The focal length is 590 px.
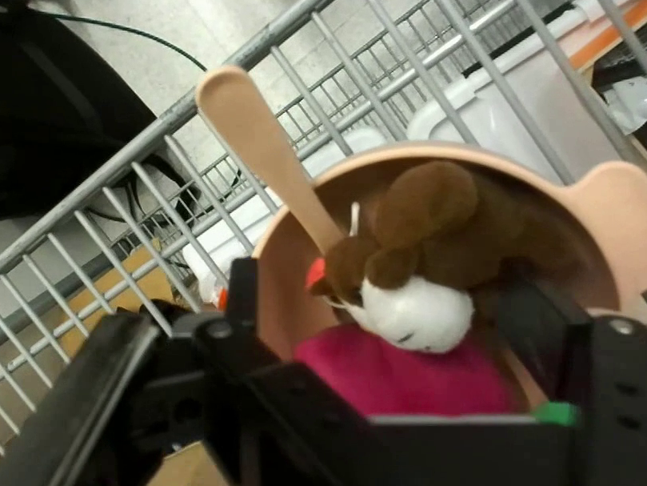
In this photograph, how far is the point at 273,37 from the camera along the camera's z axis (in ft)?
0.730

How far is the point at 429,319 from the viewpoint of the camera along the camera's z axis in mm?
168

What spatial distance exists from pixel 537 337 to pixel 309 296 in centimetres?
8.2

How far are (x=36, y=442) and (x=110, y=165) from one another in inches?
7.37

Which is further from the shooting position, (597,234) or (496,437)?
(597,234)

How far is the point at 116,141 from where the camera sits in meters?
0.850

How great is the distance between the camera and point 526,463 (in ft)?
0.293

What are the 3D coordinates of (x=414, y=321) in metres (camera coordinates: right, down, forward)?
(0.025, 0.022, 0.167)

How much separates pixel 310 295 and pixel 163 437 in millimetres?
94

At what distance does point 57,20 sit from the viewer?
97.6 cm

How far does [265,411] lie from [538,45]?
1.871ft

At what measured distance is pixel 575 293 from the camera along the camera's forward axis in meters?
0.187

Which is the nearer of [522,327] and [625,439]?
[625,439]

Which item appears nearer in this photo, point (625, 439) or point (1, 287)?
point (625, 439)

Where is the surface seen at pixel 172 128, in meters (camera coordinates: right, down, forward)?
(-0.065, -0.050, 0.248)

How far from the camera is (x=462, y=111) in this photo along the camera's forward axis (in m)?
0.607

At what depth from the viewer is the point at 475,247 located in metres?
0.170

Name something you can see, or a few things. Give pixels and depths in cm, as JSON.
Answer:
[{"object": "brown doll", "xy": [429, 205], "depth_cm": 16.1}, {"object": "peach-coloured spoon handle", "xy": [265, 148], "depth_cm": 16.1}, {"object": "magenta toy", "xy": [409, 376], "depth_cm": 17.3}]
